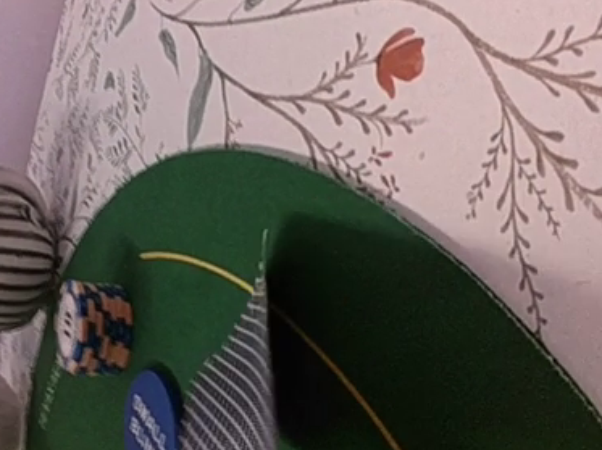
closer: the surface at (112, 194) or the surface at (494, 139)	the surface at (494, 139)
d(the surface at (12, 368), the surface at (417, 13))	465mm
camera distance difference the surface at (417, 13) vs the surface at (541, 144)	27mm
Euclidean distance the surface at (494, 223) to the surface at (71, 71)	363mm
